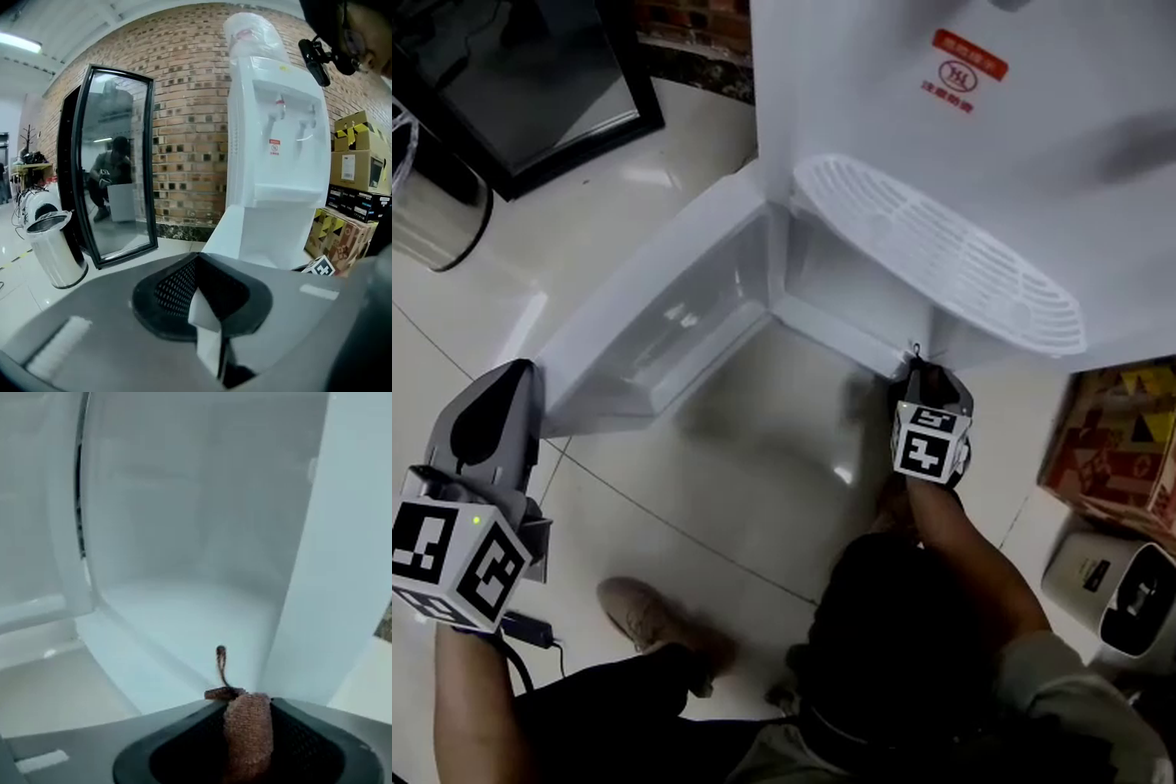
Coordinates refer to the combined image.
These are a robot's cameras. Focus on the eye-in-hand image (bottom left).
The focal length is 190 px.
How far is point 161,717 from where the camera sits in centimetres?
7.9

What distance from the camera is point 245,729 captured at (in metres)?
0.077

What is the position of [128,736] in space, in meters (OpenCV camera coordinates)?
(-0.031, 0.058, 0.065)

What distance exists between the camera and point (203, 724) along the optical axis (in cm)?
7.4

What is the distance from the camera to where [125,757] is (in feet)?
0.170

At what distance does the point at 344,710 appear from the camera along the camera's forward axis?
0.539 ft

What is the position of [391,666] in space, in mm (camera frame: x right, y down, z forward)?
(344, 140, 208)

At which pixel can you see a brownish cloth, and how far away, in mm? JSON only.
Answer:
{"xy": [248, 741], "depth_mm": 73}

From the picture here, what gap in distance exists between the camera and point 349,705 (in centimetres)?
16.8

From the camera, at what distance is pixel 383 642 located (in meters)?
0.263

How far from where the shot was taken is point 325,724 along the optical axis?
0.178 feet
